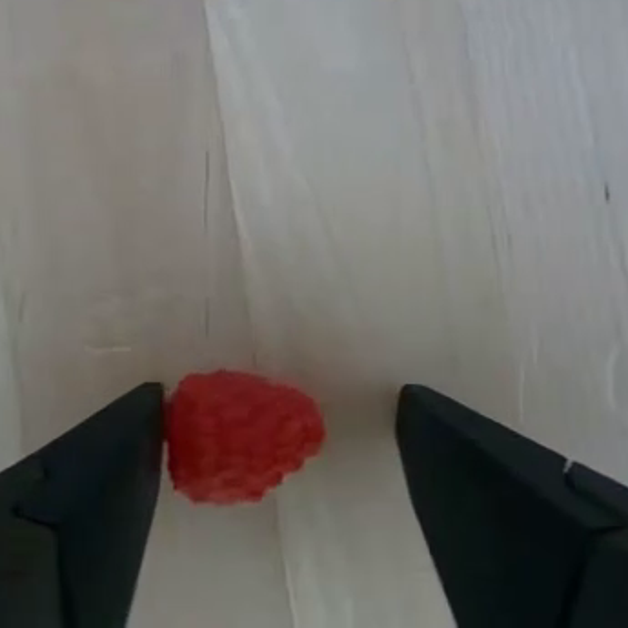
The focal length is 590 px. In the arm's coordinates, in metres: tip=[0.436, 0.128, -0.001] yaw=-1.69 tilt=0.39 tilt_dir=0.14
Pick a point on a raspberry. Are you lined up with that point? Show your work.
Raspberry: pixel (243, 435)
Going straight down, the gripper lands at: (285, 409)
Error right in the image: about -0.007 m
Error up in the image: about -0.002 m
Image right, in the arm's axes = (cos(yaw), sin(yaw)) = (cos(-1.69), sin(-1.69)) = (-0.119, -0.993)
Image up, in the arm's axes = (-sin(yaw), cos(yaw)) = (0.993, -0.119)
Move = error right * image right + error up * image up = -0.007 * (-0.119, -0.993) + (-0.002) * (0.993, -0.119) = (-0.001, 0.007) m
Target = tip + move = (0.436, 0.128) + (-0.001, 0.007) = (0.435, 0.135) m
Distance to move = sqrt((-0.001)^2 + 0.007^2) = 0.007 m
Lined up (within 0.02 m)? 0.007 < 0.02, so yes
